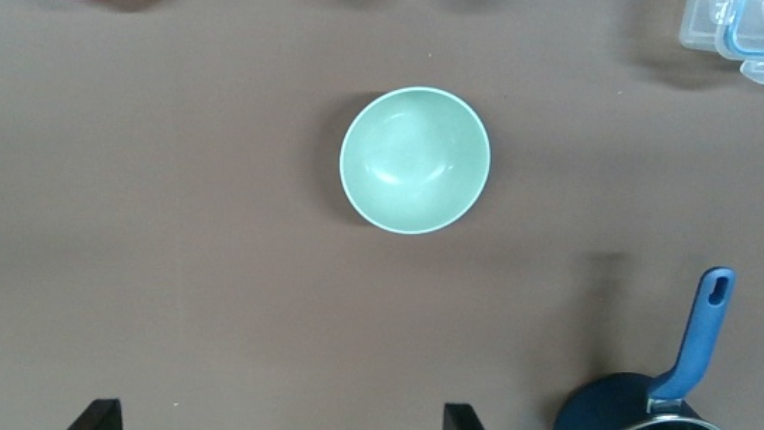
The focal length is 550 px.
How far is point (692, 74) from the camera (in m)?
0.521
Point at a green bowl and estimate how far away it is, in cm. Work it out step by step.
Location: (415, 150)
Opposite edges: (340, 160), (489, 160)
Span in the image = 489 - 340 = 149 px
Real span ≈ 13.7 cm
Depth = focal length × real span / span in the image = 550 × 13.7 / 149 = 50.6 cm
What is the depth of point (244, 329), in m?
0.605
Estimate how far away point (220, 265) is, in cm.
57.9
